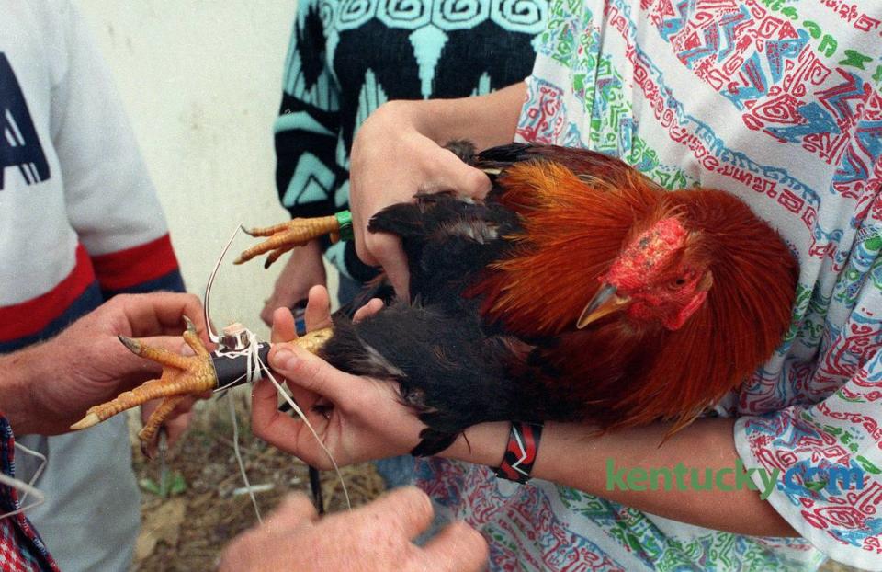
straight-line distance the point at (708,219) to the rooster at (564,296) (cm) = 8.0
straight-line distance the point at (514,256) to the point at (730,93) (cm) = 13.2
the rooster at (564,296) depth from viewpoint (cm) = 42.6
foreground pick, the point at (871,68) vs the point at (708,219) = point at (871,68)
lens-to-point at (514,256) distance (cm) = 44.3
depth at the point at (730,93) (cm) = 39.6
